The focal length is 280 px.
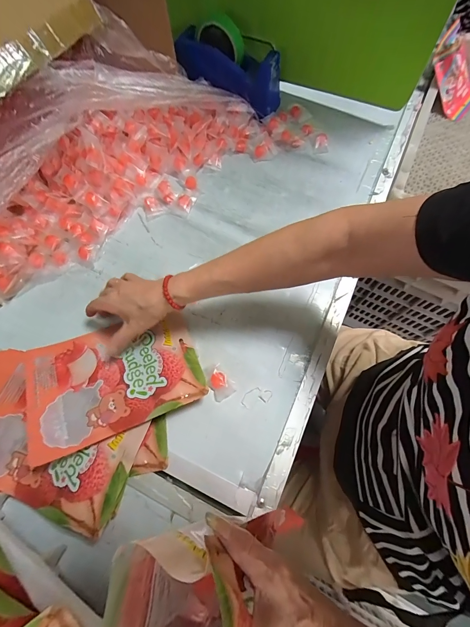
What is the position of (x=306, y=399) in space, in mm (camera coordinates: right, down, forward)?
(97, 118, 380)

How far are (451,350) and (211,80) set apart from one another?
0.64 meters

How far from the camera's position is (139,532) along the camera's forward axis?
13.11 inches

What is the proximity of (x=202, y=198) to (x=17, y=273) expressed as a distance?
12.89 inches

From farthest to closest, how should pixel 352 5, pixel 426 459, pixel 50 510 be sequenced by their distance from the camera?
pixel 352 5
pixel 50 510
pixel 426 459

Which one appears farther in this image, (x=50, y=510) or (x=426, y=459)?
(x=50, y=510)

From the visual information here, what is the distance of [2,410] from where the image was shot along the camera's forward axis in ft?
1.21

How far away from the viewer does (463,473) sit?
0.684ft

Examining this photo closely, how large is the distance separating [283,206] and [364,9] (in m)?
0.32

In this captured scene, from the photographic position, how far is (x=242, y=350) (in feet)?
1.35

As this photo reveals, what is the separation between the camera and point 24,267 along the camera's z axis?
440 millimetres

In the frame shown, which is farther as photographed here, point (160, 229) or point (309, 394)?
point (160, 229)

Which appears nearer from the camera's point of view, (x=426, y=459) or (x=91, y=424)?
(x=426, y=459)

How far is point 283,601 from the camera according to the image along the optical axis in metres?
0.20

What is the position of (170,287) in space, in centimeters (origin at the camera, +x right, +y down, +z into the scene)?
(-7.8, -3.2, 33.8)

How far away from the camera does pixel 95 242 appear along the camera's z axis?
0.48 m

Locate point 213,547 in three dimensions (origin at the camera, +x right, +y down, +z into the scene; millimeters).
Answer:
(-13, 148, 176)

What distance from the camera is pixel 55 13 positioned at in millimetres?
398

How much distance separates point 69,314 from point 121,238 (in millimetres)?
154

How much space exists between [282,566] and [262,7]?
82.4 centimetres

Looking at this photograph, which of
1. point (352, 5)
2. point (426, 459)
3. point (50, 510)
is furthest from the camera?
point (352, 5)

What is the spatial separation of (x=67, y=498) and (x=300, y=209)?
548 millimetres

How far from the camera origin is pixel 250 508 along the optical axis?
0.34m
